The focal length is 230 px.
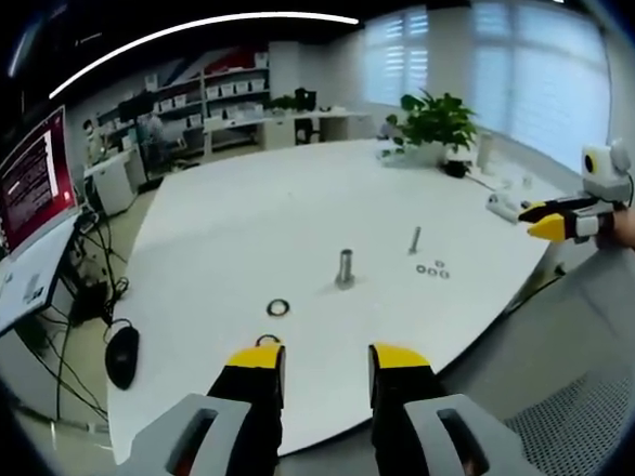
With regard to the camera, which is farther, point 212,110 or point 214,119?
point 212,110

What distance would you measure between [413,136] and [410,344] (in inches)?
34.10

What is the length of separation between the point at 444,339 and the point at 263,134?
3240 mm

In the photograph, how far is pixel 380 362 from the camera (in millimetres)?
84

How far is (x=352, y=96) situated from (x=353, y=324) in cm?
467.4

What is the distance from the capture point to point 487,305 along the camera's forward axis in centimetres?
31.5

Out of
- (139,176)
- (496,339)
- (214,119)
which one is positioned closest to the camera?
(496,339)

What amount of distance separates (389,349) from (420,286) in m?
0.315

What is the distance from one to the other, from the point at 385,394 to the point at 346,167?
0.887 meters

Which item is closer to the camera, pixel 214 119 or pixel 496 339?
pixel 496 339

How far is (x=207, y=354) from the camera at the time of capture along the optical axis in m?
0.270

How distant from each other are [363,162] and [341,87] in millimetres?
4323

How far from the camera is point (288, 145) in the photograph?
3.028 metres

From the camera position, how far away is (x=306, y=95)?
3.414m

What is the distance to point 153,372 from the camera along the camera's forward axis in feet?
0.756

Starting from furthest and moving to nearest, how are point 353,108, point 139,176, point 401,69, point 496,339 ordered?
point 353,108
point 139,176
point 401,69
point 496,339

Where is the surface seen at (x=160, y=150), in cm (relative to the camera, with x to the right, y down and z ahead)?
(-294.5, -165.3, 335.2)

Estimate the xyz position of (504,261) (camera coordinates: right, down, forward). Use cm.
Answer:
(43.6, 5.1, 40.4)

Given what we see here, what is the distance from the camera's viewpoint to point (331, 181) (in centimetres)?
75.5

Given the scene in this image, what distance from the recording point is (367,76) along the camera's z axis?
3.339 metres

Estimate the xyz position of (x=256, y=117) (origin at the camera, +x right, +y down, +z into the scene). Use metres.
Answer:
(-0.899, -1.761, 2.937)

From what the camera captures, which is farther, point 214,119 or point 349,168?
point 214,119

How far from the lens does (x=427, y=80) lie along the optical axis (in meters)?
2.285
